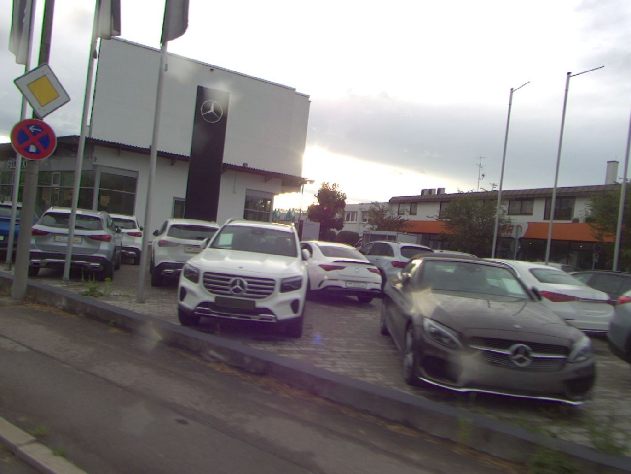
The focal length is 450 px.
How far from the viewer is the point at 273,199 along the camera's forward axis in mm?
31081

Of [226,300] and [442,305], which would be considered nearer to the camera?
[442,305]

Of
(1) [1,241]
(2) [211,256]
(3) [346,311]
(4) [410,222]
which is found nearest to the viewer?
(2) [211,256]

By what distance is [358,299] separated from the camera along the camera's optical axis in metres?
11.9

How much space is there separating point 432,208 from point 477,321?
45.2 metres

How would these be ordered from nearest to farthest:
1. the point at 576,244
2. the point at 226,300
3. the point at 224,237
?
the point at 226,300
the point at 224,237
the point at 576,244

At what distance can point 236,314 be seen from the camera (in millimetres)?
5901

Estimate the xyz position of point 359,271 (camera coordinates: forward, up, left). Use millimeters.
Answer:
(10516, -779, -1019)

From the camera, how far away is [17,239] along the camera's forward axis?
12230 millimetres

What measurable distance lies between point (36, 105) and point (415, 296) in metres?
6.05

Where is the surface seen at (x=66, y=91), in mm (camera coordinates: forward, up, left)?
(7085, 2155, 3868)

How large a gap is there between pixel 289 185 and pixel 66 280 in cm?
2292

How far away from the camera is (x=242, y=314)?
19.4 ft

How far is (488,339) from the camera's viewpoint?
167 inches

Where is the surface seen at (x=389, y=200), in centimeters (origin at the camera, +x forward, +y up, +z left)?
(5384, 410, -874)

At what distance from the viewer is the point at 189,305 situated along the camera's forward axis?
239 inches

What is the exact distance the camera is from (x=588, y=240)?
31.9 meters

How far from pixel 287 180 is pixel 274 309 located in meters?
25.5

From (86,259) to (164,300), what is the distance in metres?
2.62

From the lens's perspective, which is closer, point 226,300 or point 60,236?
point 226,300

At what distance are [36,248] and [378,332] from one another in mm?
7406

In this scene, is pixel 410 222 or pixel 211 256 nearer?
pixel 211 256

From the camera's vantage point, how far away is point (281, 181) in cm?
3111
